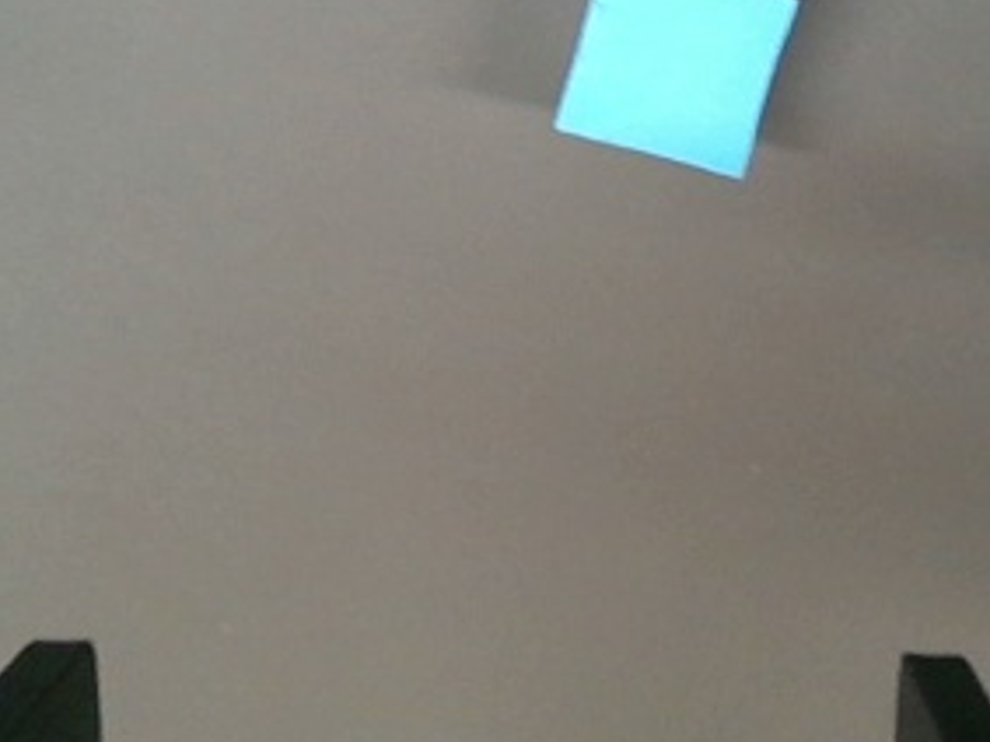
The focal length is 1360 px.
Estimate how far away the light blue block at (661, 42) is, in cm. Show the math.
True size ≈ 5.9 cm
Opposite edges: (585, 22), (774, 73)
Size in the image = √((774 - 585)² + (73 - 22)²) = 196 px
Distance from the camera = focal length × true size / size in the image = 1360 × 5.9 / 196 = 40.9 cm
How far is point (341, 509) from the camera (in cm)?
54.2
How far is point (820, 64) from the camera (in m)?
0.467
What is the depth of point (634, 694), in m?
0.563
